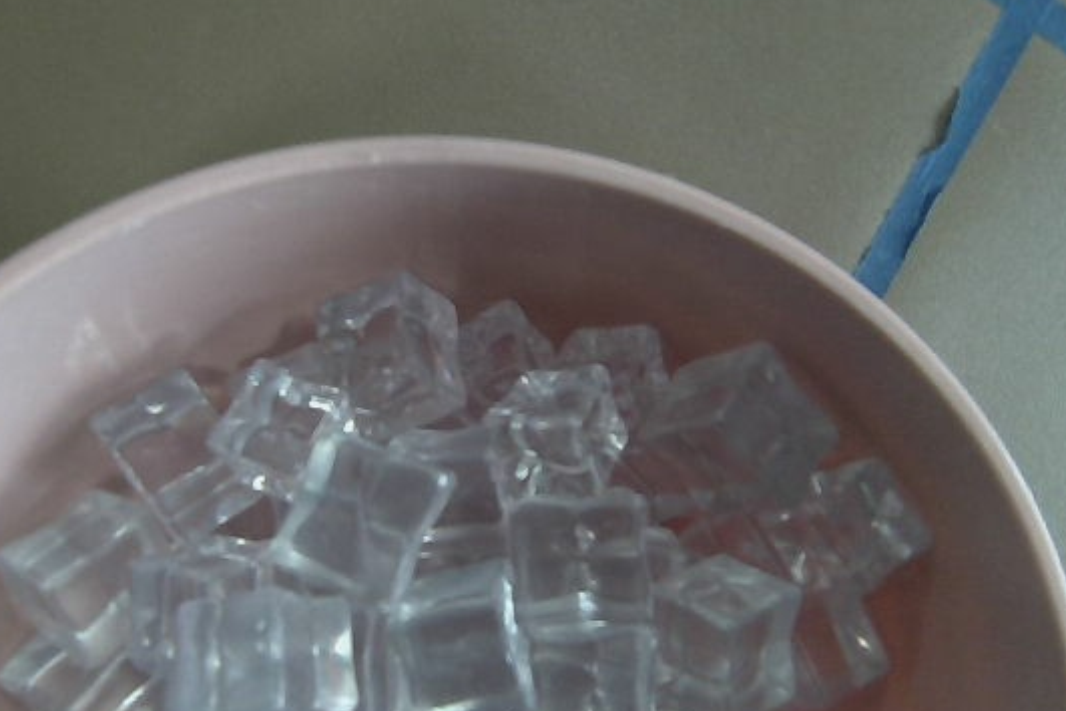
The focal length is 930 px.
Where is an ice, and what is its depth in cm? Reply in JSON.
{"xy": [65, 573], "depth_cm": 16.8}
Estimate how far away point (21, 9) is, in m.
0.209
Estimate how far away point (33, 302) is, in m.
0.124
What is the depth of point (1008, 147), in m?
0.239
